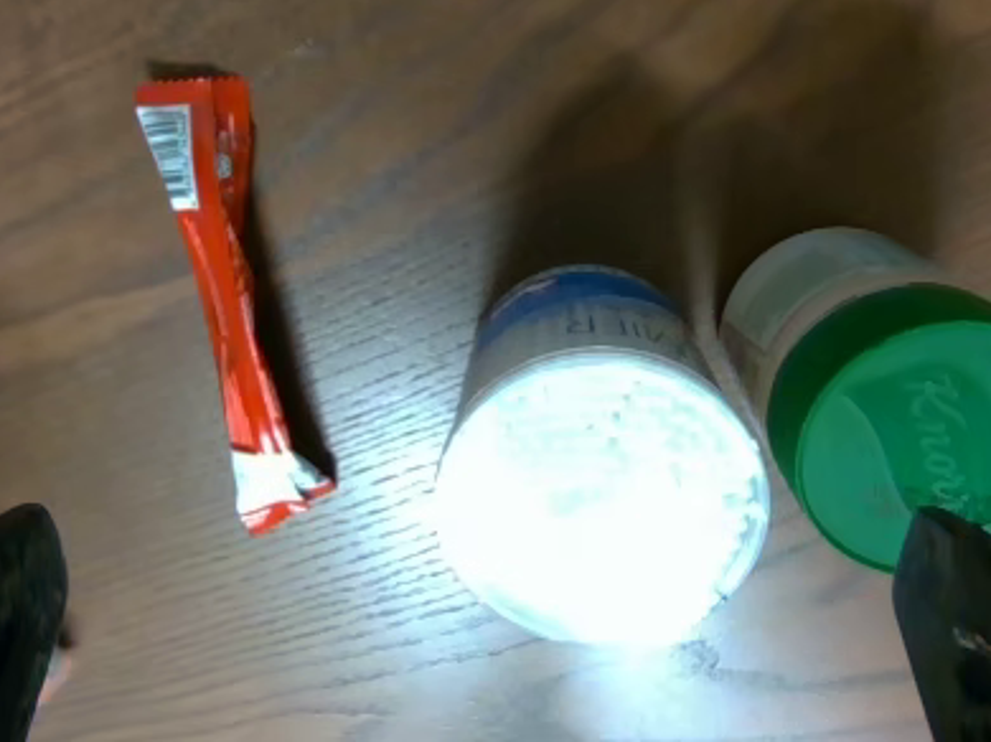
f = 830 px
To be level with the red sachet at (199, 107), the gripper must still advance 6.9 in.
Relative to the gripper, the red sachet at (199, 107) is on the left.
